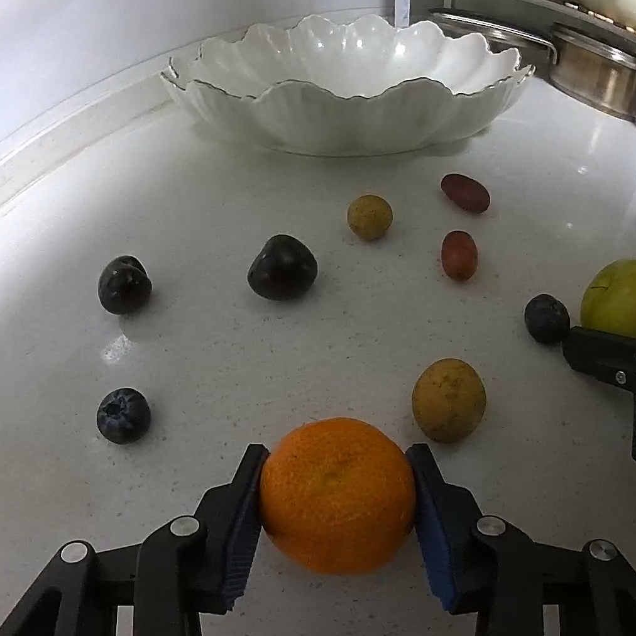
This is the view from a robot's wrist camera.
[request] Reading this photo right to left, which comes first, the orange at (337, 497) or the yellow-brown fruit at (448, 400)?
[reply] the yellow-brown fruit
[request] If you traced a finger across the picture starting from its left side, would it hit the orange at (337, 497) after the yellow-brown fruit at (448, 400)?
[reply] no
